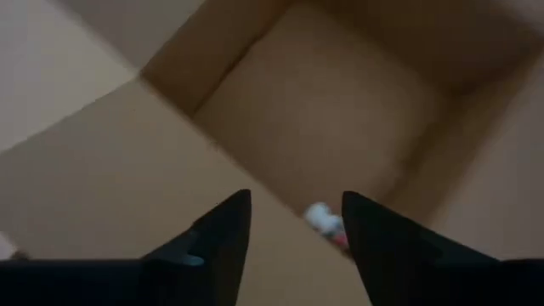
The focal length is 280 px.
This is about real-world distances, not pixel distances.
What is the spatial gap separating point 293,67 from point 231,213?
0.337m

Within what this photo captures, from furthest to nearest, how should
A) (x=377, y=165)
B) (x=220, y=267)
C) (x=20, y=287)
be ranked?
(x=377, y=165) → (x=220, y=267) → (x=20, y=287)

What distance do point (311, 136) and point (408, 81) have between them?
0.159 metres

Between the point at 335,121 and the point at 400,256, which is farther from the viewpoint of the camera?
the point at 335,121

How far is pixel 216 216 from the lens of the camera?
81 mm

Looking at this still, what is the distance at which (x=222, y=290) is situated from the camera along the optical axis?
66mm

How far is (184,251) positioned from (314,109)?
334mm

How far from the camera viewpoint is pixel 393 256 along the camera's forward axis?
0.069 meters

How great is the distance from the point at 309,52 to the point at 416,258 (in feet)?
1.219

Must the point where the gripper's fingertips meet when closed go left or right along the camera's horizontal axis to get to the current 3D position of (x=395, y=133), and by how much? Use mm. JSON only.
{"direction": "right", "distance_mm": 153}

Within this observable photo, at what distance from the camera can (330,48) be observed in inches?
15.43

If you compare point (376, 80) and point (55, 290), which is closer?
point (55, 290)

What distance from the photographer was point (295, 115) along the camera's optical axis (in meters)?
0.373

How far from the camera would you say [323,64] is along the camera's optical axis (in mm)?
387

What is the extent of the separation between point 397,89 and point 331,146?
12.4 centimetres

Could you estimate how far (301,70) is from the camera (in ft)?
1.266

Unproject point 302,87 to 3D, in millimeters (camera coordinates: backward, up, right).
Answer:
(-381, 95, 39)

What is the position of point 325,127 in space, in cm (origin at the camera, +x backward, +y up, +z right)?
(-37.0, 3.7, 6.8)

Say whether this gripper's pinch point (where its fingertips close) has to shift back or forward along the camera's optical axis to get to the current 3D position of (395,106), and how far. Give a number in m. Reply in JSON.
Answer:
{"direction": "forward", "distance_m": 0.266}

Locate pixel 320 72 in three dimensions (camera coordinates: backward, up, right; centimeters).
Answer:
(-38.5, 11.6, 6.5)

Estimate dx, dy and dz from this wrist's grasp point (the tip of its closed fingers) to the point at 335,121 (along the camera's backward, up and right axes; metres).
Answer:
(-0.262, 0.064, 0.072)

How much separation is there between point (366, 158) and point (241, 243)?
0.307 meters

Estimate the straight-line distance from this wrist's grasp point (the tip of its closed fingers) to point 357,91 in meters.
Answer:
0.309

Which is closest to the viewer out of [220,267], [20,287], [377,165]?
[20,287]

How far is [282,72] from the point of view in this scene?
0.385 m

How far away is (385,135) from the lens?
368 mm
